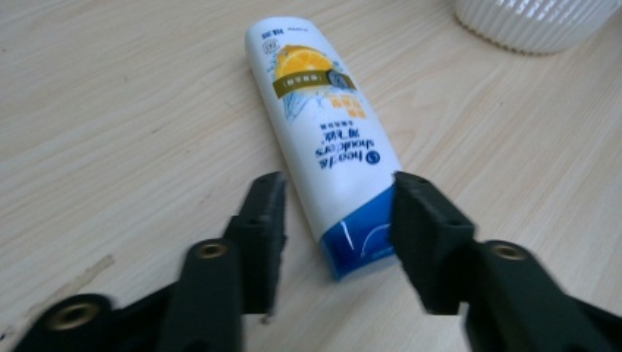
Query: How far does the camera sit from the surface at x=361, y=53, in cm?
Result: I'd estimate 25.2 cm.
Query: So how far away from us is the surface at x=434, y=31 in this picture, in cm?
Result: It's 27.5 cm away.
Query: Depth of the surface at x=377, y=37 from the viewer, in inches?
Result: Maybe 10.4 in.
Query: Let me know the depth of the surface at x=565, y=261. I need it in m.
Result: It's about 0.176 m away.
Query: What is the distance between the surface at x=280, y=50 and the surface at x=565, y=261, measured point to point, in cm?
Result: Looks like 20.2 cm.
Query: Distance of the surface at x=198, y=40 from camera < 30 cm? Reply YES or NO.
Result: YES
